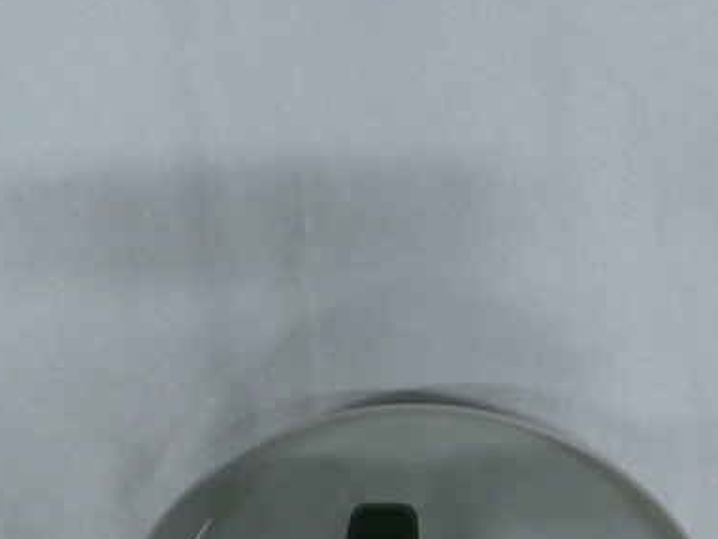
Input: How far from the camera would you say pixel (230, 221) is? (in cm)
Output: Depth: 20.1 cm.
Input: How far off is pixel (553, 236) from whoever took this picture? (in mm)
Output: 190 mm or so.
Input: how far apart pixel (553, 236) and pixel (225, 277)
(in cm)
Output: roughly 8.9 cm
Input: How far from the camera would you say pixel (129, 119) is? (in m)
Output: Around 0.201 m.
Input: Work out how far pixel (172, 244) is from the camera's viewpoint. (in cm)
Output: Its depth is about 20.5 cm.
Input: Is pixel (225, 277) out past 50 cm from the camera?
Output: No.
